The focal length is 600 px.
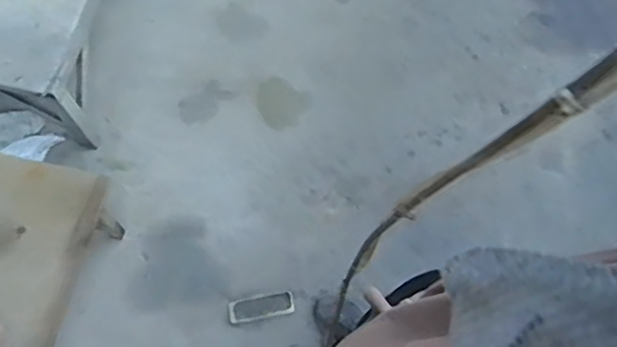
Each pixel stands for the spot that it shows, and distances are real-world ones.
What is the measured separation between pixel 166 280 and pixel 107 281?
5.89 inches

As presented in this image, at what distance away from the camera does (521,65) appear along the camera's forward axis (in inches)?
74.86

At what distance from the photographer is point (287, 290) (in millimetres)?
1608

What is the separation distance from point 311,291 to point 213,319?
0.266 meters

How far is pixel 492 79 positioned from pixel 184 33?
98.3 centimetres

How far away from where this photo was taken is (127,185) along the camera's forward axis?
1.697 m

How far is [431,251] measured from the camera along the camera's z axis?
5.718ft

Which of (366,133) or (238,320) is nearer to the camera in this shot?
(238,320)

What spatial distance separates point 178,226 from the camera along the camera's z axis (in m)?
1.689

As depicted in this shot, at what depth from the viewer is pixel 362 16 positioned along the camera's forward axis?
1.990 meters

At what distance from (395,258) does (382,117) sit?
17.25 inches

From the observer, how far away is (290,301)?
62.93 inches

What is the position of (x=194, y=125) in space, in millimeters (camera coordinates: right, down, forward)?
(-342, -144, 1816)

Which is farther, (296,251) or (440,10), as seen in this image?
(440,10)

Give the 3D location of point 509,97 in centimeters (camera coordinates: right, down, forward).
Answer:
(62.5, -23.5, 188.0)

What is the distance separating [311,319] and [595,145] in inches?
39.15

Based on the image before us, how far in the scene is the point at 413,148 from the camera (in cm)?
180.6

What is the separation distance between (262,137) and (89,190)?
566mm

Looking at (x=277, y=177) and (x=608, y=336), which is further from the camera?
(x=277, y=177)

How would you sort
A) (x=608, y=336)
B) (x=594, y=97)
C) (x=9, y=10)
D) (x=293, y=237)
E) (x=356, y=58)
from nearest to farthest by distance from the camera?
(x=608, y=336), (x=594, y=97), (x=9, y=10), (x=293, y=237), (x=356, y=58)

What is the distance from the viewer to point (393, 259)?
1708 millimetres

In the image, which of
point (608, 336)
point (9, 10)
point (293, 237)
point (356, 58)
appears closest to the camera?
point (608, 336)

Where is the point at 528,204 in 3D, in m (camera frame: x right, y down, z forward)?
(0.646, 0.091, 1.769)
